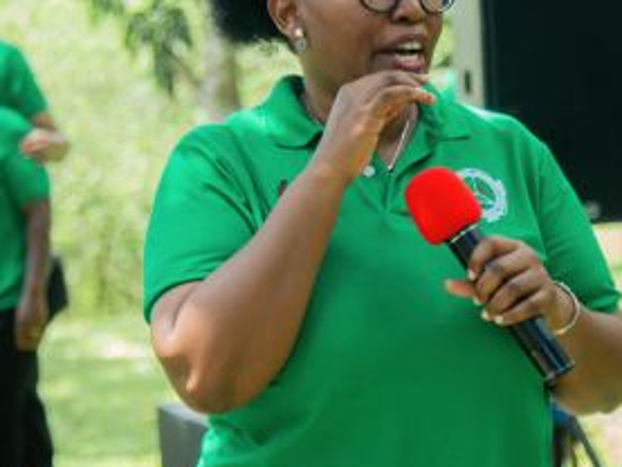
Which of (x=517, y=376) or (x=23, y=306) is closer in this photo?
(x=517, y=376)

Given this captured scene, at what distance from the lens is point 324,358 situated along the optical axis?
8.78 ft

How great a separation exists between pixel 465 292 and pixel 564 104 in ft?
14.0

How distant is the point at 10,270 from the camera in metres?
8.10

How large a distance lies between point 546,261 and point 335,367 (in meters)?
0.40

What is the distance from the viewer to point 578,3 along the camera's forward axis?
6768 mm

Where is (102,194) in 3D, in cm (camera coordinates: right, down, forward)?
(-172, -32, 1785)

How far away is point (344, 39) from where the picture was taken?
2.90 meters

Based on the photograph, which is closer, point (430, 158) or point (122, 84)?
point (430, 158)

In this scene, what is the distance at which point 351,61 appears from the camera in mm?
2909

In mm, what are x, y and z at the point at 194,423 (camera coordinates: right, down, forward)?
(-288, 468, 5342)

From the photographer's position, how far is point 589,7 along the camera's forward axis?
22.3 feet

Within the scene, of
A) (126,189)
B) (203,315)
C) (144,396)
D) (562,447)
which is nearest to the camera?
(203,315)

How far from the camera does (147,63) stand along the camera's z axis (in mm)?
18865

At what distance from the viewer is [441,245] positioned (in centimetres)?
272

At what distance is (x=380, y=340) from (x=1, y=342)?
555cm

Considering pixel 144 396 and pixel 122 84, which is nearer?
pixel 144 396

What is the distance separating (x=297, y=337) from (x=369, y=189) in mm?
246

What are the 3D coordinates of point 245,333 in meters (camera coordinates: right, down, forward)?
(-0.08, 0.12, 2.61)

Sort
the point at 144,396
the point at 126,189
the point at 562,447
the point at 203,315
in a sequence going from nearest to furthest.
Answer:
the point at 203,315 → the point at 562,447 → the point at 144,396 → the point at 126,189

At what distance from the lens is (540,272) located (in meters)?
2.64

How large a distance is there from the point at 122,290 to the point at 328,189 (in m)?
15.3

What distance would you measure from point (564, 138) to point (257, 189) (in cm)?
416
